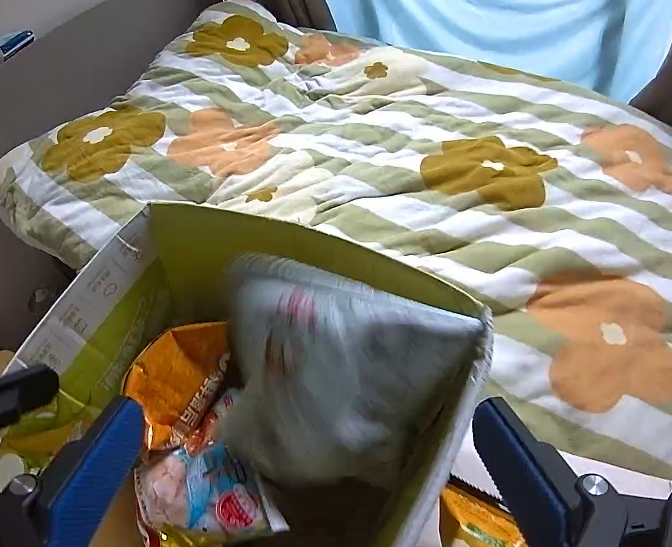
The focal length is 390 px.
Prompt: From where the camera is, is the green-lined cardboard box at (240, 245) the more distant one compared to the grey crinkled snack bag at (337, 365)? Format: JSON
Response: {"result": true}

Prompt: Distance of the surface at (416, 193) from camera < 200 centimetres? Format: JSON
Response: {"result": true}

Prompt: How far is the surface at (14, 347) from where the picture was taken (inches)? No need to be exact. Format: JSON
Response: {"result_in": 37}

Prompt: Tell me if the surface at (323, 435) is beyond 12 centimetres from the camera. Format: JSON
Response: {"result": true}

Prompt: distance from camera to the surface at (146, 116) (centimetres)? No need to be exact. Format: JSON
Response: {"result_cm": 81}

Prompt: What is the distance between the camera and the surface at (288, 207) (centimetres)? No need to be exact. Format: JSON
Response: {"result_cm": 68}

